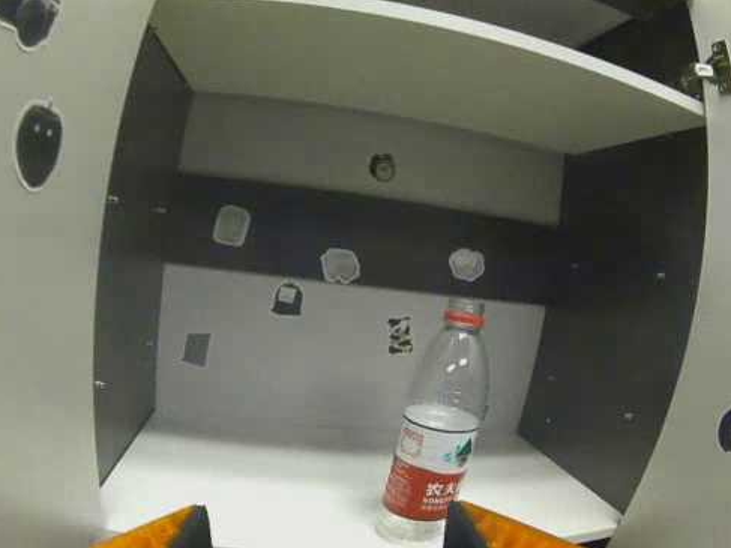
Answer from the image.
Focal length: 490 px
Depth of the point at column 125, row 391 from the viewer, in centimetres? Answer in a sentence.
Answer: The z-distance from the camera to the point at column 125, row 391 is 39.7 centimetres.
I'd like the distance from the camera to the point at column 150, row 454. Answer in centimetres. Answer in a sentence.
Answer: Measured from the camera, the point at column 150, row 454 is 41.5 centimetres away.
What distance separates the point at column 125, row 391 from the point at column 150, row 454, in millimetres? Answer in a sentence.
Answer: The estimated distance from the point at column 150, row 454 to the point at column 125, row 391 is 83 millimetres.
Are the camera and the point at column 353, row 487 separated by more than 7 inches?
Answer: Yes
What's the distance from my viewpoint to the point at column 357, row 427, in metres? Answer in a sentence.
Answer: Looking through the camera, the point at column 357, row 427 is about 0.582 metres away.
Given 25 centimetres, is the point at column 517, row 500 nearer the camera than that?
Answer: No
